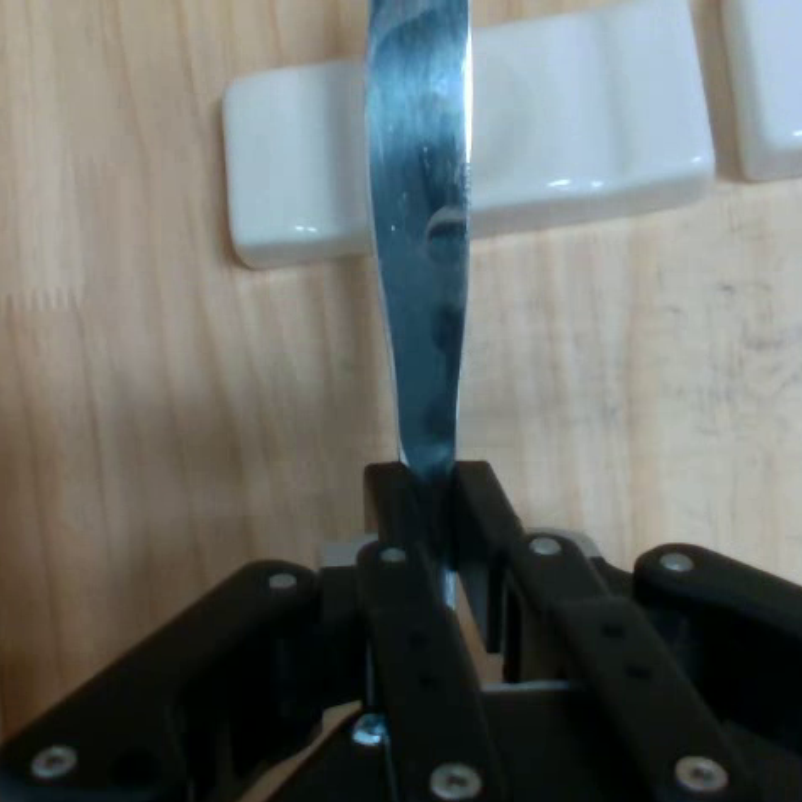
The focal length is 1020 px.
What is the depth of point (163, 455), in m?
0.25
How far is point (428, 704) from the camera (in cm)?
10.6
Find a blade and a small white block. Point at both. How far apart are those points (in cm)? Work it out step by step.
Blade: at (423, 253), depth: about 18.6 cm
Small white block: at (768, 33), depth: about 21.3 cm
Difference across the image: about 9.0 cm
Depth difference = 21.3 - 18.6 = 2.7 cm
Straight-line distance = sqrt(difference across the image^2 + depth difference^2) = sqrt(9.0^2 + 2.7^2) = 9.4 cm
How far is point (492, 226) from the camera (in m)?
0.23
